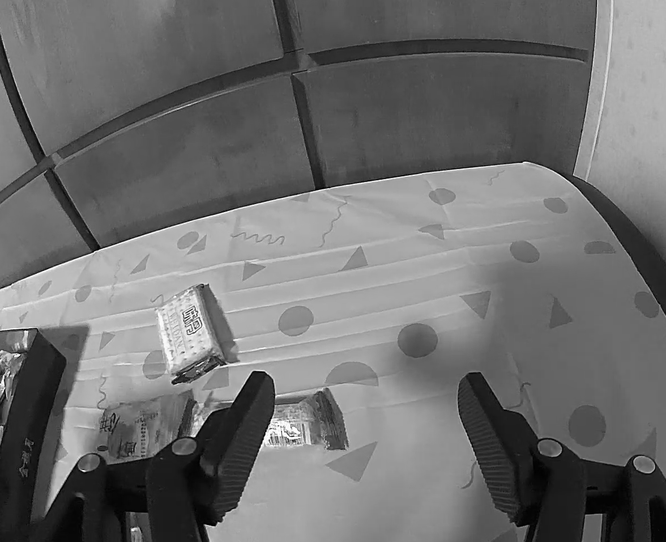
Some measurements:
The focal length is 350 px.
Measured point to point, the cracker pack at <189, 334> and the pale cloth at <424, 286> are 8.3 inches apart.
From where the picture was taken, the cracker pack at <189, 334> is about 11.2 inches away.
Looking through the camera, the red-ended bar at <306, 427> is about 8.6 inches away.
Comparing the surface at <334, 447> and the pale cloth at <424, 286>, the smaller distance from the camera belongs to the surface at <334, 447>.
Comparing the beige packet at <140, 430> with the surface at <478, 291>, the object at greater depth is the surface at <478, 291>.
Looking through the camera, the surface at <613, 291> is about 9.7 inches away.
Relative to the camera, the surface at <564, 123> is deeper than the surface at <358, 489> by 7.9 inches.
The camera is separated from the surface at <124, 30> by 10.8 inches.
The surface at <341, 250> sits 13.7 inches from the camera.
